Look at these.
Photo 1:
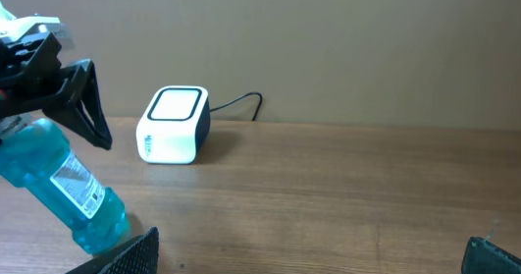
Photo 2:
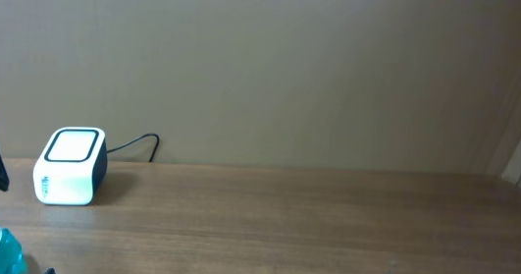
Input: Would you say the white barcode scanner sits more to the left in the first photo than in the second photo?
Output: no
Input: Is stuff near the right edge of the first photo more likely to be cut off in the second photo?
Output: no
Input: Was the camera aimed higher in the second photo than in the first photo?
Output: yes
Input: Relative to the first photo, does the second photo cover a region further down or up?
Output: up
